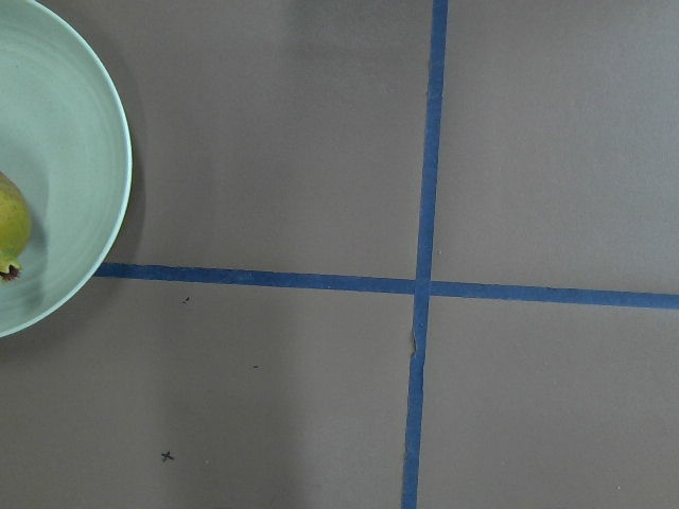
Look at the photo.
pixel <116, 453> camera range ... 13 inches
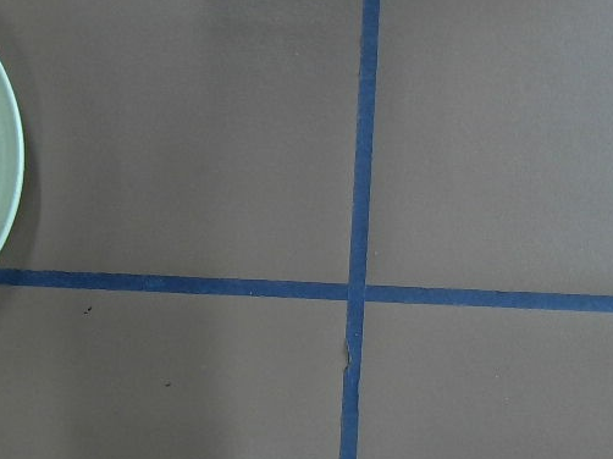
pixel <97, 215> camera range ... 13 inches
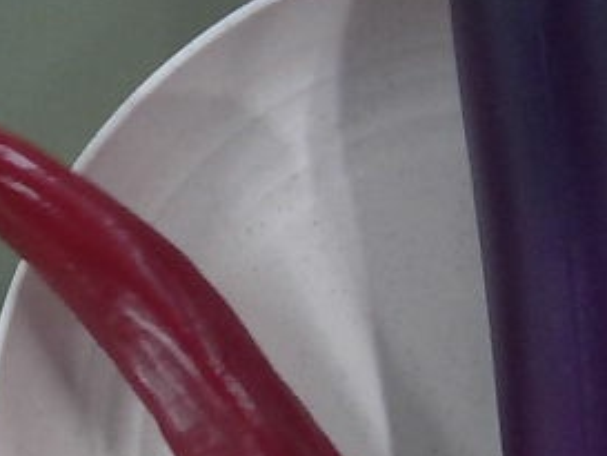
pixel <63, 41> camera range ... 10 inches
